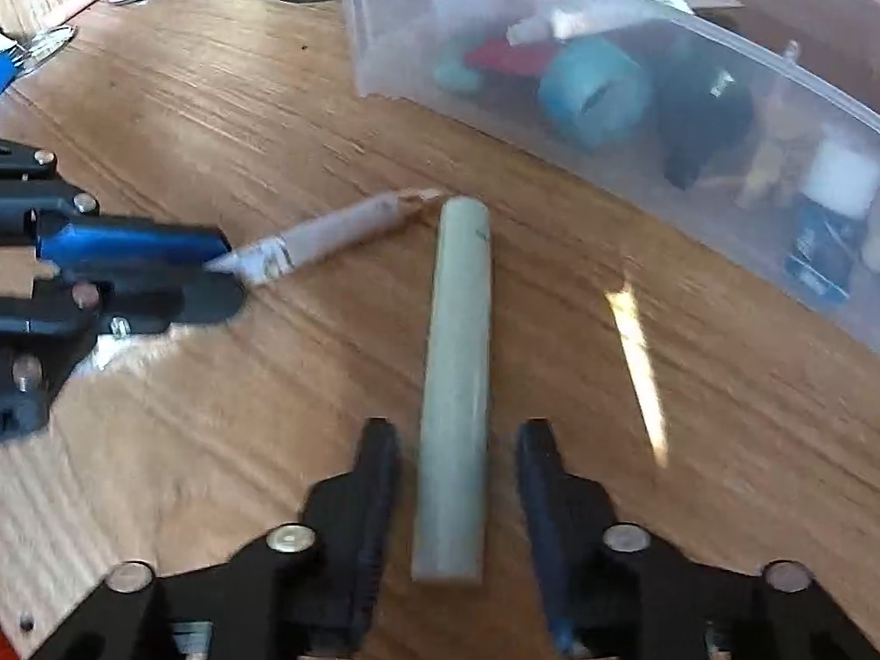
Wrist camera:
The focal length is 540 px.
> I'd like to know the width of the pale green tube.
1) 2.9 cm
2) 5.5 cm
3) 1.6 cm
3)
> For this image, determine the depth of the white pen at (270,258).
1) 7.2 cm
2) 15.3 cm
2)
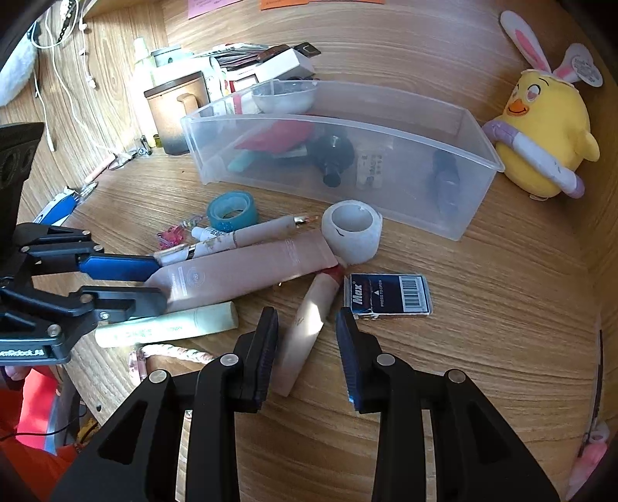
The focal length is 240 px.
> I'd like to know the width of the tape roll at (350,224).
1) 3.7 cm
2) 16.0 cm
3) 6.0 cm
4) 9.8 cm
1)
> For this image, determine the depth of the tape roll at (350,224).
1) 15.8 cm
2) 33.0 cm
1)
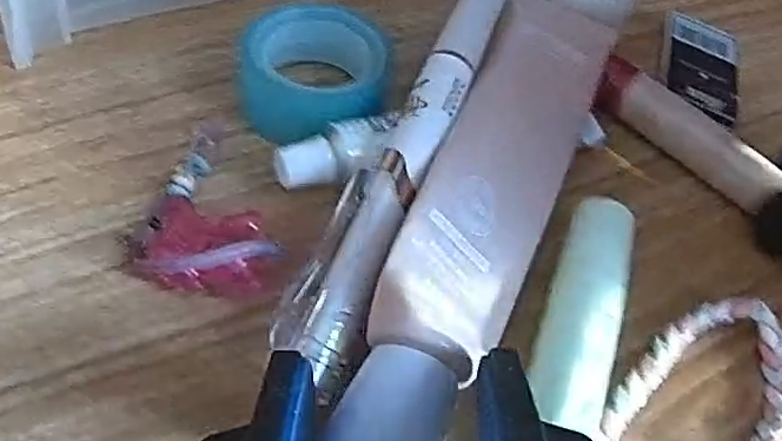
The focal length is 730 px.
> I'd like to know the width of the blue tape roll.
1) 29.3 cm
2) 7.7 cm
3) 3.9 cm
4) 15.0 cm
3)
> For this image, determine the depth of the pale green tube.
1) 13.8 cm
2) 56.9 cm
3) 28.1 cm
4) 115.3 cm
1)
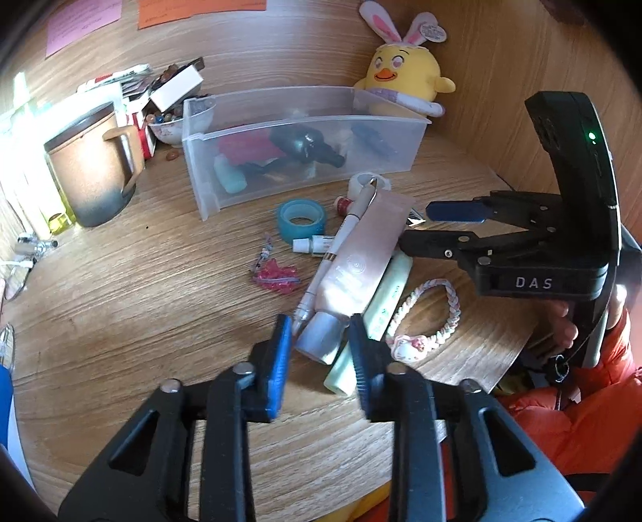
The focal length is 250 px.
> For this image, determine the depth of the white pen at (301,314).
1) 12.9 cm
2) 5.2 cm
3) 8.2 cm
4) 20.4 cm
1)
